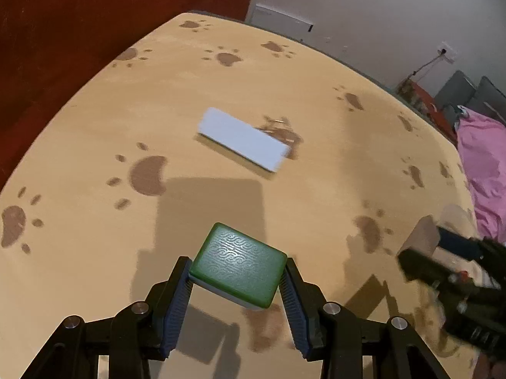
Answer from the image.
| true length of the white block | 9.1 centimetres. |
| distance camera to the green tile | 10.1 centimetres. |
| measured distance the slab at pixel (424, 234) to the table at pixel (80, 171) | 31.6 centimetres. |
